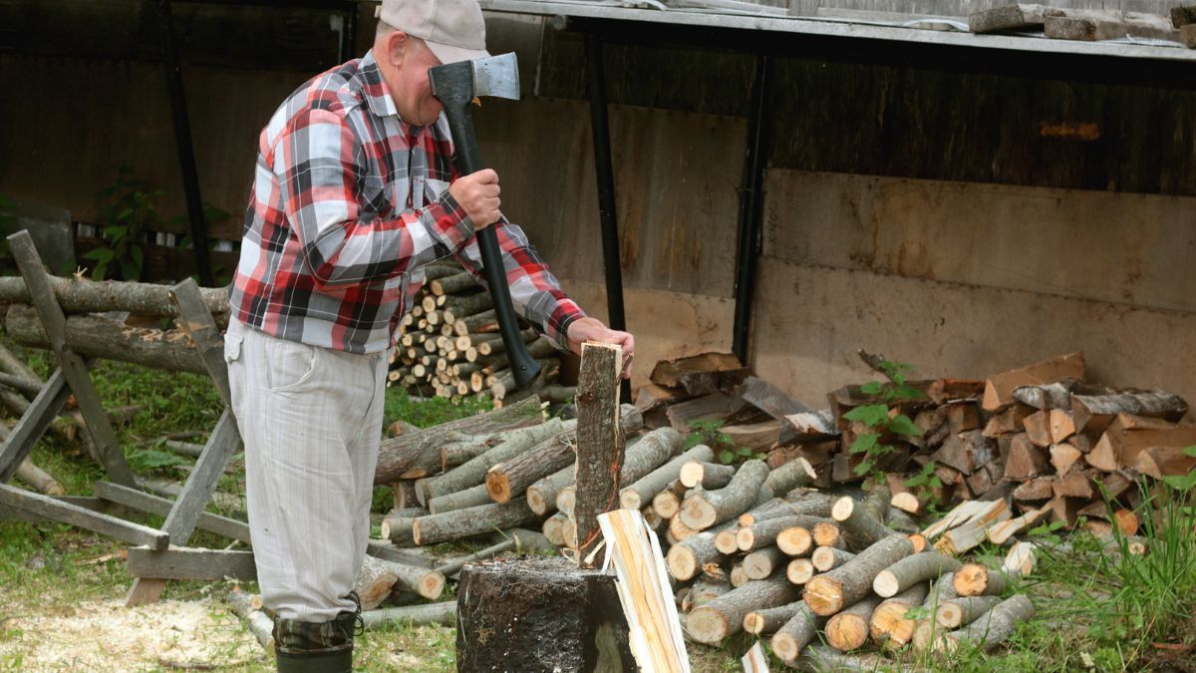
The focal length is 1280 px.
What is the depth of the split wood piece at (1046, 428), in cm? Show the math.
Edges: (1026, 433), (1074, 419)
True size ≈ 26.4 cm
Apparent size = sqrt((1074 - 1026)^2 + (433 - 419)^2) = 50 px
Depth = focal length * true size / apparent size = 1280 * 26.4 / 50 = 675.8 cm
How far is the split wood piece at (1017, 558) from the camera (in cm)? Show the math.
Edges: (1003, 560), (1037, 560)
True size ≈ 15.6 cm
Apparent size = 1037 - 1003 = 34 px
Depth = focal length * true size / apparent size = 1280 * 15.6 / 34 = 587.3 cm
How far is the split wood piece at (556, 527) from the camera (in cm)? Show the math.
Edges: (557, 512), (557, 546)
True size ≈ 16.0 cm
Apparent size = 546 - 512 = 34 px
Depth = focal length * true size / apparent size = 1280 * 16.0 / 34 = 602.4 cm
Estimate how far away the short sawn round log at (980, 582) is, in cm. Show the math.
Edges: (952, 580), (1007, 581)
True size ≈ 22.6 cm
Apparent size = sqrt((1007 - 952)^2 + (581 - 580)^2) = 55 px
Depth = focal length * true size / apparent size = 1280 * 22.6 / 55 = 526.0 cm
